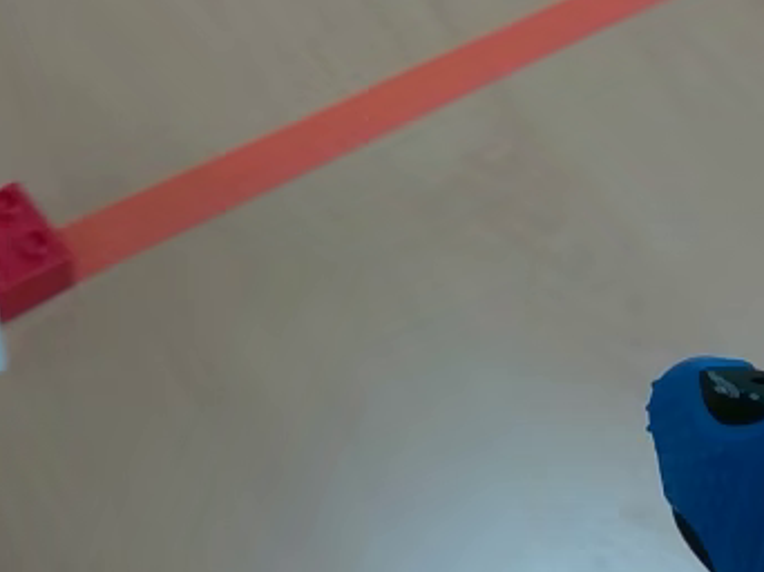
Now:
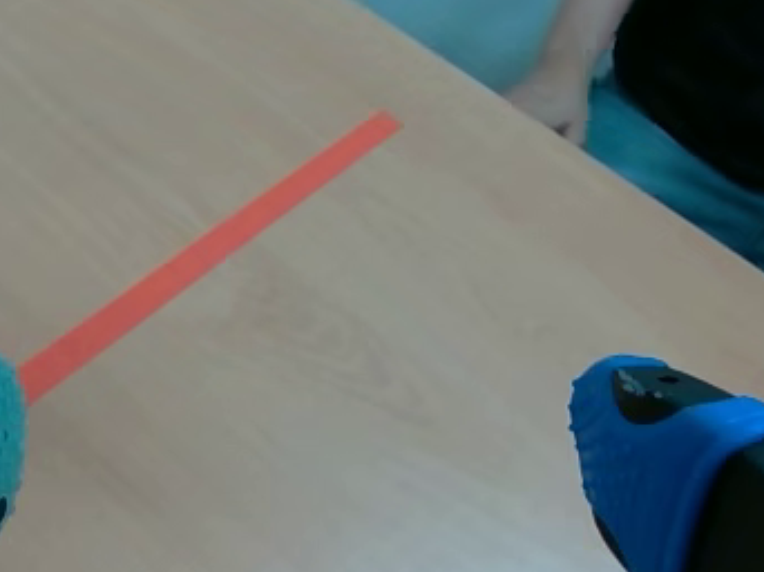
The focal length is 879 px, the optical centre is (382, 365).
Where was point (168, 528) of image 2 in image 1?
[278, 489]
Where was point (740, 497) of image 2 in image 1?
on the gripper
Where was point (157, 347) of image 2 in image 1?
[329, 211]
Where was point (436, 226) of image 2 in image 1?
out of view
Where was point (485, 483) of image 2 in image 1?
hidden
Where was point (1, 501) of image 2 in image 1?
on the gripper
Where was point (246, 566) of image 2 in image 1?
out of view
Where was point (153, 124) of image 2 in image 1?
out of view
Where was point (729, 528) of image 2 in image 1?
on the gripper
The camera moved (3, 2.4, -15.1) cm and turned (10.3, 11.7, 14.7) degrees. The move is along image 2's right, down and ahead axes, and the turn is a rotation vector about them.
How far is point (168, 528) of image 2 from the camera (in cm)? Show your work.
Match in image 1: (278, 489)
Lens distortion: small
Without the rotation = (278, 489) rotated by (-10.3, -11.7, -14.7) degrees = (141, 714)
Disparity in y = 714 - 528 = 186 px
Pixels from centre = 714 - 365 = 349 px
Depth = (focal length * move down - pixels from centre * move ahead) / disparity = (879 * 2.4 - 349 * (-15.1)) / 186 = (2109.6 - (-5269.9)) / 186 = 7379.5 / 186 = 39.7 cm
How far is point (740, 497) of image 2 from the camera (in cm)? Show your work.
Match in image 1: it moves with the camera, so can't triangulate
Depth by eye: about 9.4 cm
